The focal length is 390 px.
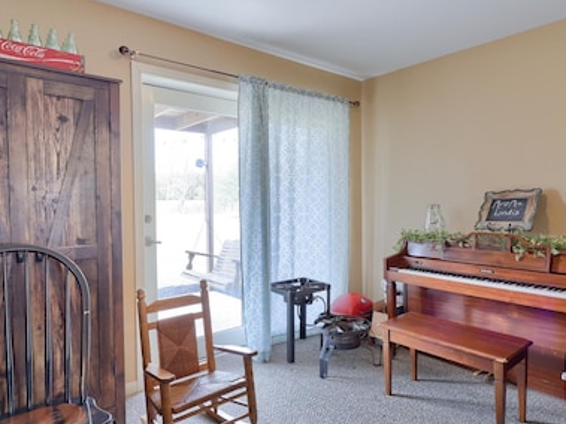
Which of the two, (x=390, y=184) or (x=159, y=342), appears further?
(x=390, y=184)

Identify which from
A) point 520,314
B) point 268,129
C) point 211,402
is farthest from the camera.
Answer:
point 268,129

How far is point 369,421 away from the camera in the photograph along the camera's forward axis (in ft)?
7.34

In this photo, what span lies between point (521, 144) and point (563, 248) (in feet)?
2.95

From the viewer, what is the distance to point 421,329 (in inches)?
94.6

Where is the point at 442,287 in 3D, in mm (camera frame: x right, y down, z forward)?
(1124, 527, 2660)

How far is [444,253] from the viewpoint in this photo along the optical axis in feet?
9.18

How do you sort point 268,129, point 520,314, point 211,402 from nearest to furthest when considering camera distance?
point 211,402, point 520,314, point 268,129

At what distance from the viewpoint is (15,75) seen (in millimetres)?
1880

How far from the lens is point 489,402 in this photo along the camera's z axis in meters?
2.38

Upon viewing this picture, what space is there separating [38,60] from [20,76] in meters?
0.31

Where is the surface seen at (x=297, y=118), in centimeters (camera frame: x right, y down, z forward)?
(14, -82, 342)

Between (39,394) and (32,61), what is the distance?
1658 mm

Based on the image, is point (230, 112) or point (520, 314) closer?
point (520, 314)

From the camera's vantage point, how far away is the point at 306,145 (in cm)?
349

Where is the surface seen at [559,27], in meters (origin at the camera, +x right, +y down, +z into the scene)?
(1.92, -1.28, 2.58)

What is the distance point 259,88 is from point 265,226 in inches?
43.1

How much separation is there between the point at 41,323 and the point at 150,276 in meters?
0.92

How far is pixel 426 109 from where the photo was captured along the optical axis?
11.1 ft

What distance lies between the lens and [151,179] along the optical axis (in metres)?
2.82

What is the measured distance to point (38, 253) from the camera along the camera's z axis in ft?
6.11

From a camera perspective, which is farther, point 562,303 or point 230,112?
point 230,112

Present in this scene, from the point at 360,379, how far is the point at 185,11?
9.17ft
